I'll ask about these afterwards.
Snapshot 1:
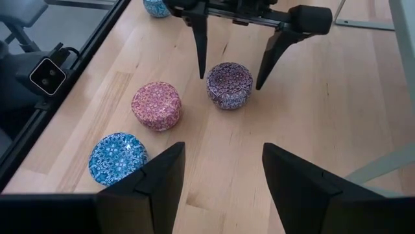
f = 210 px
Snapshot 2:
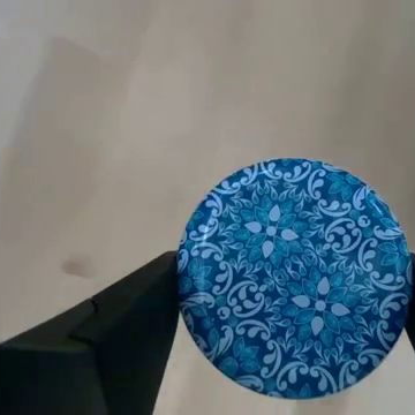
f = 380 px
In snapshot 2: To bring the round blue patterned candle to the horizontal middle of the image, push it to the left.
